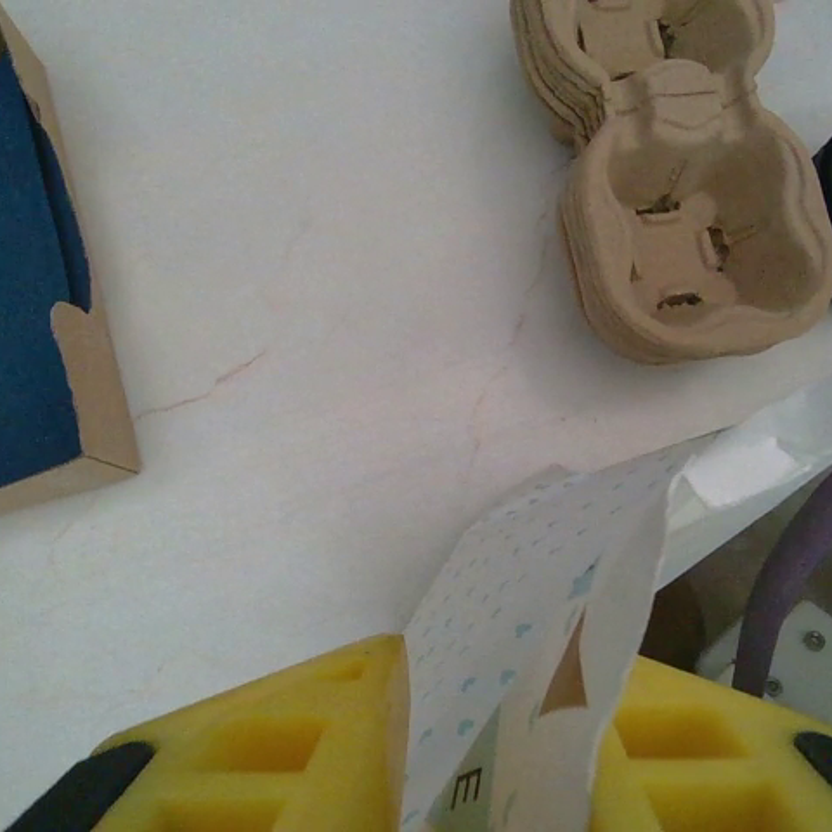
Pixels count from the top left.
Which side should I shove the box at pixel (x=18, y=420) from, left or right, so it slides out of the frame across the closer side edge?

right

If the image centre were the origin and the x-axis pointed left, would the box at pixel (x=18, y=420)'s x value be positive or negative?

positive

